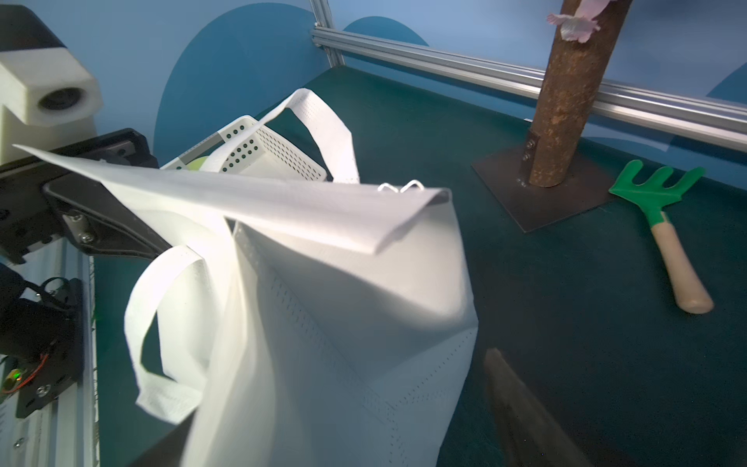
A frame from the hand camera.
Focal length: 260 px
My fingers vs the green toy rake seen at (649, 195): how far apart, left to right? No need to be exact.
right by 34 cm
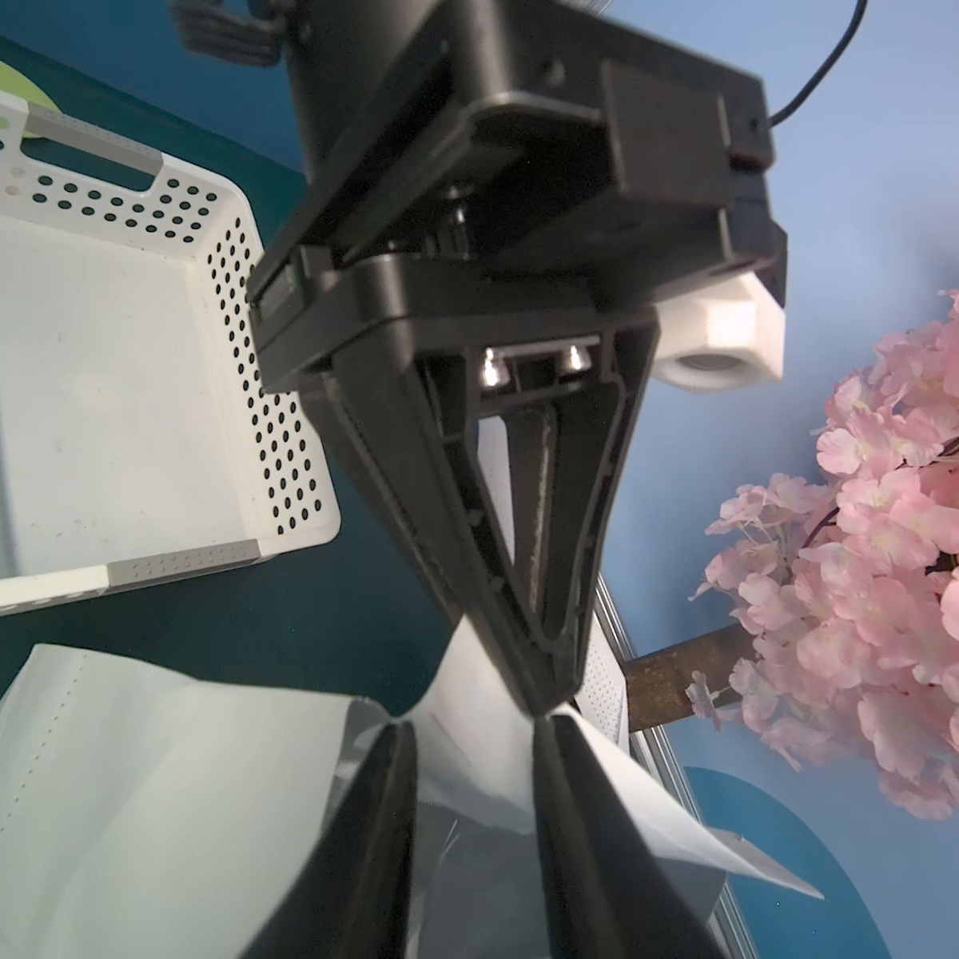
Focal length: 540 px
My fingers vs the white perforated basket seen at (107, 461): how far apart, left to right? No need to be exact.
left by 25 cm
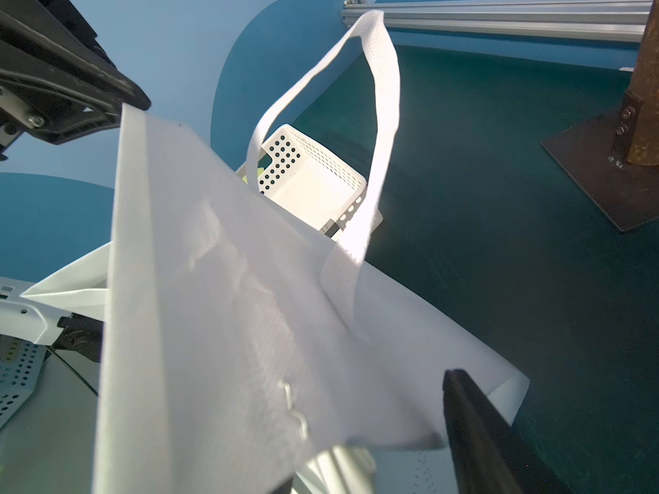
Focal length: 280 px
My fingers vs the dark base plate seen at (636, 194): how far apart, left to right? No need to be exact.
right by 27 cm
